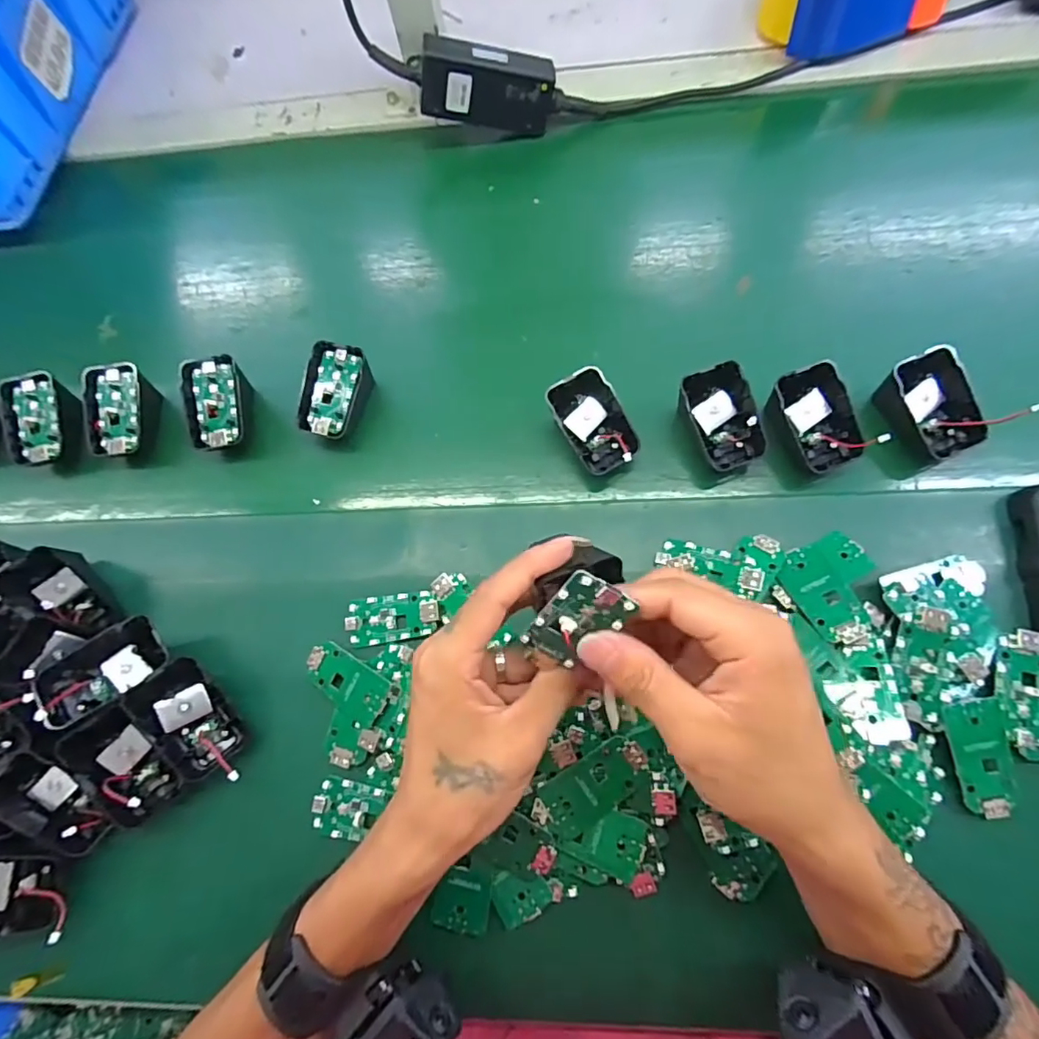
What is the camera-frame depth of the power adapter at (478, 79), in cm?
48.2
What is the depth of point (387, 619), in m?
0.358
